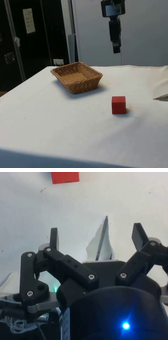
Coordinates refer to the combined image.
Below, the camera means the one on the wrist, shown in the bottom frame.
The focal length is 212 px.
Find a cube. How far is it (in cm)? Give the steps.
Location: (65, 177)
Edge pixels: (51, 177), (79, 177)
Size in pixels = 79 - 51 = 28 px
Actual size ≈ 5.0 cm
Depth = focal length × actual size / size in pixels = 212 × 5.0 / 28 = 37.9 cm
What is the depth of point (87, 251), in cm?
57.5
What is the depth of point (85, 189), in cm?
45.0
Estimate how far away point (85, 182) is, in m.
0.44
